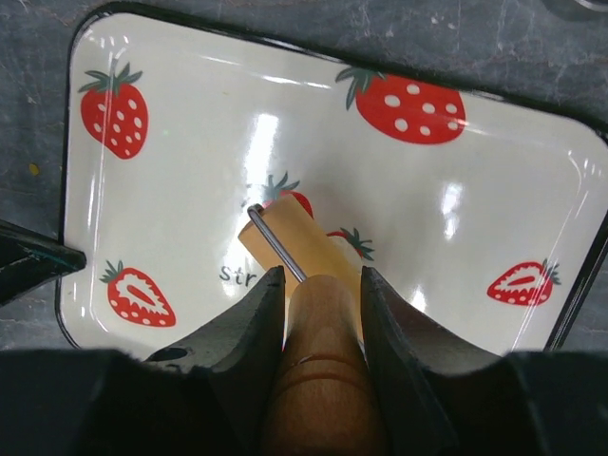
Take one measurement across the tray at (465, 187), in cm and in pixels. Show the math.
Physical span ≈ 37.1 cm
Opposite edges: (65, 167), (597, 267)
Span in the image = √((597 - 65)² + (267 - 167)²) = 541 px
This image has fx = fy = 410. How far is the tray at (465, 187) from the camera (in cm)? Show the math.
Distance from the camera = focal length × physical span / span in the image = 410 × 37.1 / 541 = 28.1 cm
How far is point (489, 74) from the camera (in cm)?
24.1
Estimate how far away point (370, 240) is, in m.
0.276
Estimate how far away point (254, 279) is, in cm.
29.7
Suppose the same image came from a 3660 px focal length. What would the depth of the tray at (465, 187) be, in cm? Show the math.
Distance from the camera = focal length × physical span / span in the image = 3660 × 37.1 / 541 = 251.0 cm
